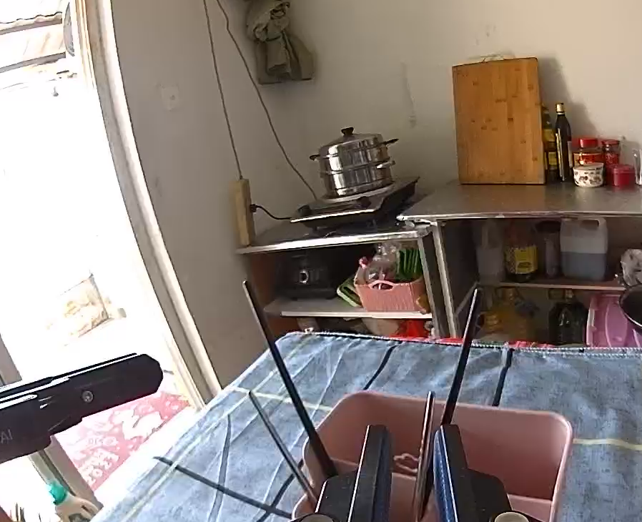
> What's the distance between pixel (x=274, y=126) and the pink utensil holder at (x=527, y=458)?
approximately 66.9 inches
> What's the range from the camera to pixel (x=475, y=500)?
approximately 3.0 inches
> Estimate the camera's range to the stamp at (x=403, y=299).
I don't see a stamp.
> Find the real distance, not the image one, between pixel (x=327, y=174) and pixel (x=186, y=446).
approximately 44.6 inches
